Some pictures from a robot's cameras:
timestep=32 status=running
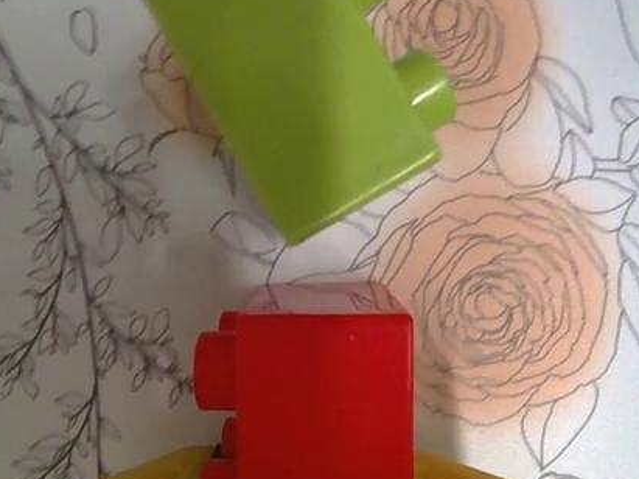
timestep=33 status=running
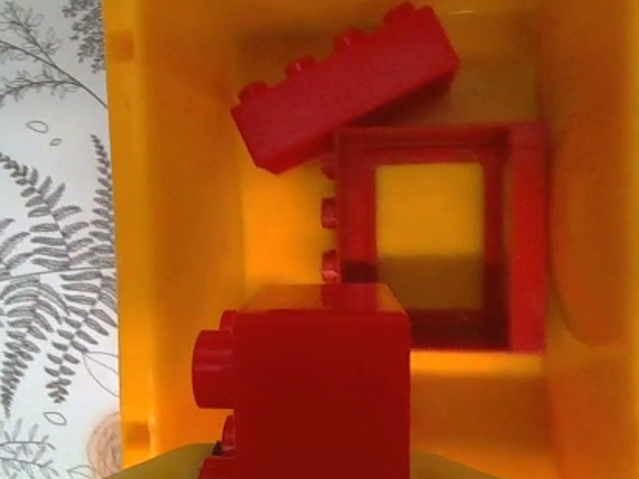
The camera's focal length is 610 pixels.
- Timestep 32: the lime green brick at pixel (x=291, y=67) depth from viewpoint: 6.4 cm
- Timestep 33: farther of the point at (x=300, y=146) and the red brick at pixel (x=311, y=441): the point at (x=300, y=146)
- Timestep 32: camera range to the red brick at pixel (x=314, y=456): 6.4 cm
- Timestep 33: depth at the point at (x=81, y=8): 21.6 cm
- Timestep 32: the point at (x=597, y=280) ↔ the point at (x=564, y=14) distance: 4.2 cm
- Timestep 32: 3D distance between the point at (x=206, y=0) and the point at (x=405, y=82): 2.3 cm
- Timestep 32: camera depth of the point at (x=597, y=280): 9.8 cm
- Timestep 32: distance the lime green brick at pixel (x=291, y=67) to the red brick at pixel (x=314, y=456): 4.1 cm
